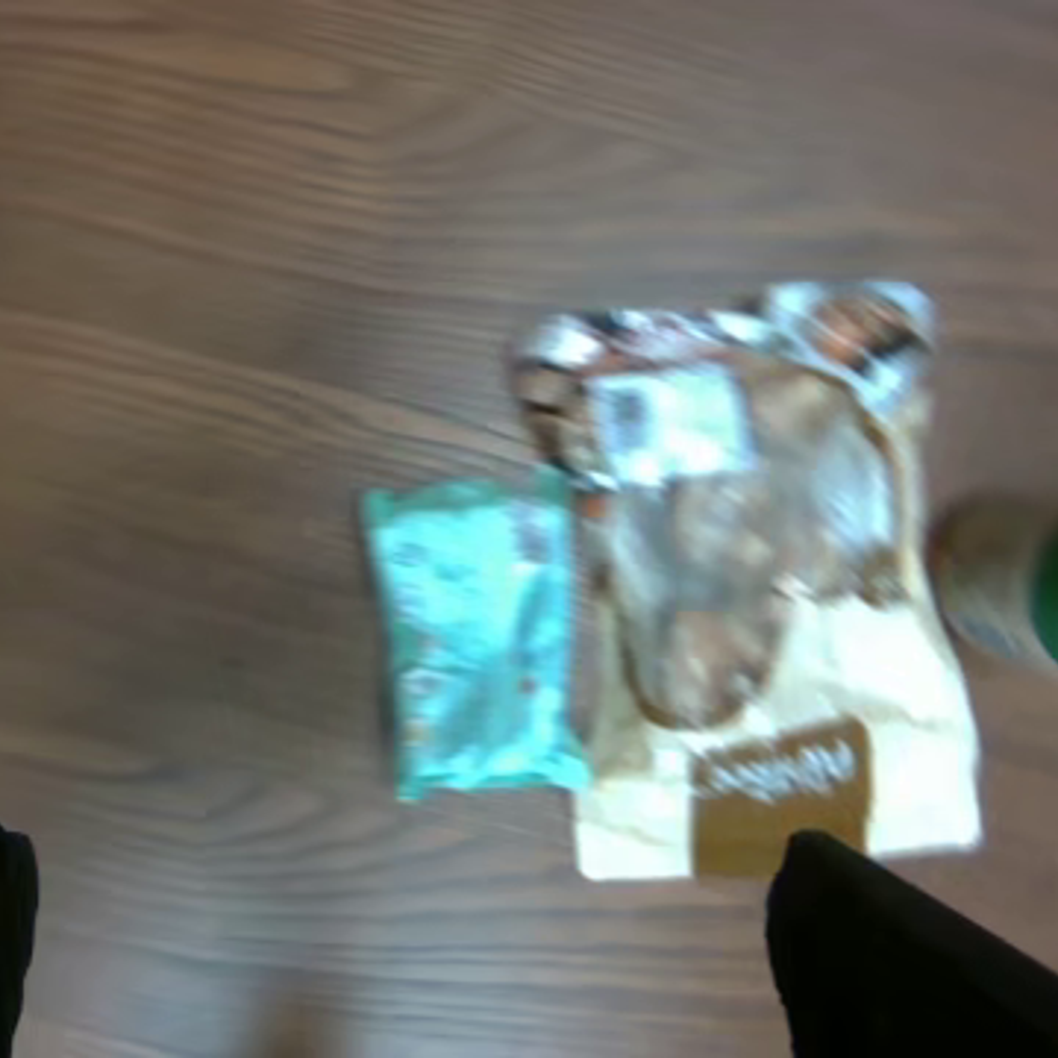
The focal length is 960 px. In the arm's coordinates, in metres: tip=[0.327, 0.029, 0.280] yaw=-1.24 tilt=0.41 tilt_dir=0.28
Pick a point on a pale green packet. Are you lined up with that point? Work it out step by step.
Pale green packet: at (468, 539)
Spot straight below the gripper: (378, 591)
Gap right in the image ≈ 0.033 m
Gap up in the image ≈ 0.020 m
Image right, in the arm's axes = (cos(yaw), sin(yaw)) = (cos(-1.24), sin(-1.24)) = (0.325, -0.946)
Image up, in the arm's axes = (-sin(yaw), cos(yaw)) = (0.946, 0.325)
Move = gap right · image right + gap up · image up = 0.033 · (0.325, -0.946) + 0.020 · (0.946, 0.325) = (0.030, -0.025) m
Goal = tip + move = (0.327, 0.029) + (0.030, -0.025) = (0.357, 0.004) m
Length of the move = √(0.030² + (-0.025)²) = 0.039 m
Lined up (within 0.02 m)? 0.039 ≥ 0.02, so no
